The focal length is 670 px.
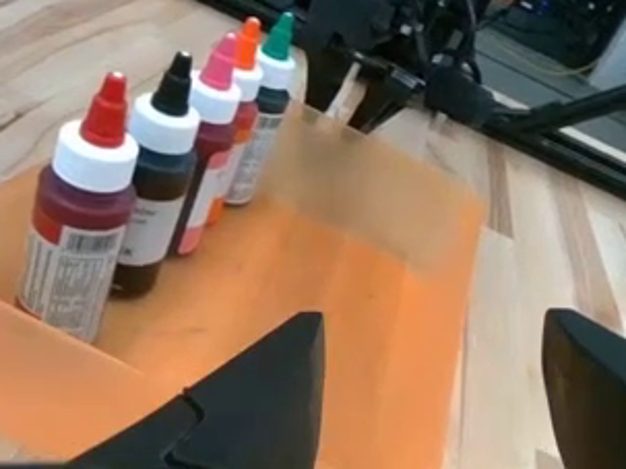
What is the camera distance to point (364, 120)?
488 mm

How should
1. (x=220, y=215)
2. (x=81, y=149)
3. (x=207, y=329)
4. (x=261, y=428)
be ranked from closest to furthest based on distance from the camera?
(x=261, y=428) < (x=81, y=149) < (x=207, y=329) < (x=220, y=215)

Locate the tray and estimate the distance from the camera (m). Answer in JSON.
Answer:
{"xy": [426, 405], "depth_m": 0.268}

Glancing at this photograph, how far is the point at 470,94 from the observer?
0.454 meters

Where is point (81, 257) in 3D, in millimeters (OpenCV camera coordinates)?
(-86, 8, 259)

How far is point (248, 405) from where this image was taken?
0.073 m

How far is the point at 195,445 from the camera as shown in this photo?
65 millimetres

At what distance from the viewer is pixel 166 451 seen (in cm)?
6.4

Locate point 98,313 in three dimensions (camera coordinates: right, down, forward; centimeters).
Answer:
(-8.8, 3.2, 28.6)

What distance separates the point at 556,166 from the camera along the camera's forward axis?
72.7 centimetres

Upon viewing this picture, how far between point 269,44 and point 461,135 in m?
0.368

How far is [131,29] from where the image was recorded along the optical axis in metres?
0.596

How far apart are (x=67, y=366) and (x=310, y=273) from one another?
20.1cm

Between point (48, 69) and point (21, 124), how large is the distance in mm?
85

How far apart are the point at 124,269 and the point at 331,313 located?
120 mm

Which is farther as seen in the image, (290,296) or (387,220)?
(387,220)

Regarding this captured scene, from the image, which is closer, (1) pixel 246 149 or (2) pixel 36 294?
(2) pixel 36 294

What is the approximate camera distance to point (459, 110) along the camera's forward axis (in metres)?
0.457
